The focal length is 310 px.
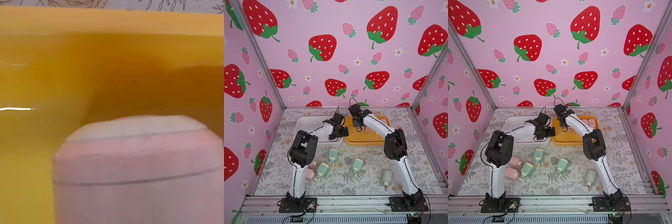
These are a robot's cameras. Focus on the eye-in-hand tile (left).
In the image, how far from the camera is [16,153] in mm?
163

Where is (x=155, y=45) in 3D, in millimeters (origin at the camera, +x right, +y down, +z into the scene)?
(16, -23, 109)

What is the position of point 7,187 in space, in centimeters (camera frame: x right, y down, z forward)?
(-5.1, 3.4, 16.2)

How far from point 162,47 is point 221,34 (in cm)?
2.1

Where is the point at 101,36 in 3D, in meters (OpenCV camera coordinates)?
(-0.003, -0.023, 0.102)

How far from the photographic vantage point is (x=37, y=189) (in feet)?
0.537

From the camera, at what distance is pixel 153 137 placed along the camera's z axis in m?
0.086

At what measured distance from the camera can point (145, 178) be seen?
0.267 feet

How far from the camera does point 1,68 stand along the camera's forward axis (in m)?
0.130

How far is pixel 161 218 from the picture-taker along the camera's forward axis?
80mm

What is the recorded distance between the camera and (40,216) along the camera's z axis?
0.537 ft

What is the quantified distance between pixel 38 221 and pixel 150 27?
0.110m

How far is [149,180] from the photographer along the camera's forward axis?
8.1cm

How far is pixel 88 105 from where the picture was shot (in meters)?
0.165
